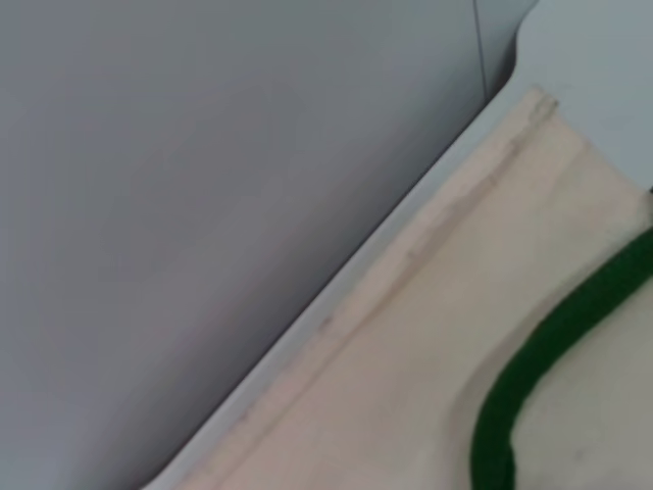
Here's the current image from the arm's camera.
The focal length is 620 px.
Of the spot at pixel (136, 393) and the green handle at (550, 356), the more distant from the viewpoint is the spot at pixel (136, 393).
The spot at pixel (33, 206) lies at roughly 240 millimeters from the camera.
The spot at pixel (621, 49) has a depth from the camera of 371 millimeters.
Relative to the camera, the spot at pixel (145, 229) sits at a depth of 281 millimeters.
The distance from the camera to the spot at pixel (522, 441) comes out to 231 millimeters.
